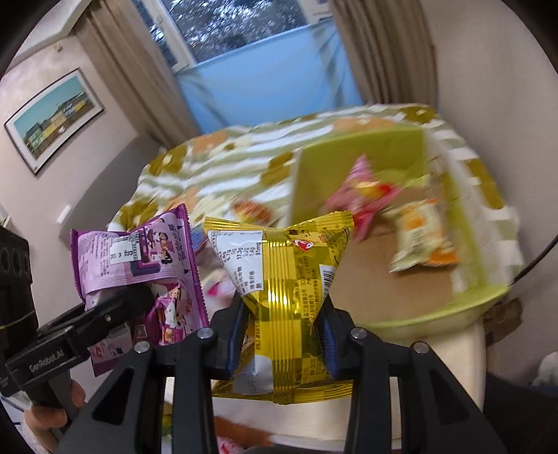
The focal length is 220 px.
The distance between the camera and the point at column 250, row 95 comes out to 130.9cm.
The real-world distance between the point at column 362, row 262 and the point at column 280, row 364 is approximately 28.2cm.
In this photo, of the point at column 280, row 394 and the point at column 139, row 162, the more distant one is the point at column 139, row 162.
Seen from the camera, the point at column 264, row 162 lies further off than the point at column 280, row 364 by about 88.3cm.
